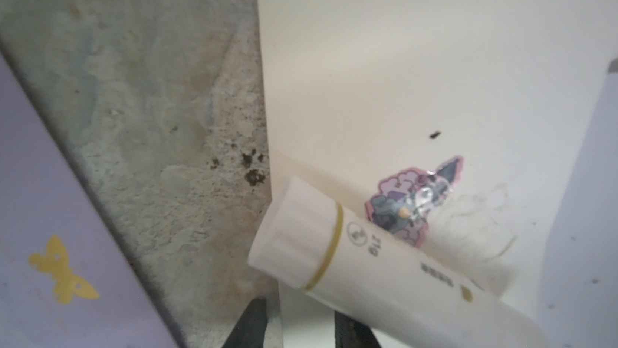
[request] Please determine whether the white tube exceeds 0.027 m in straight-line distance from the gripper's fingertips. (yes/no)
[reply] yes
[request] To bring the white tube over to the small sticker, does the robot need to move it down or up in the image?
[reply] up
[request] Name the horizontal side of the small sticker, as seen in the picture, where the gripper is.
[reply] left
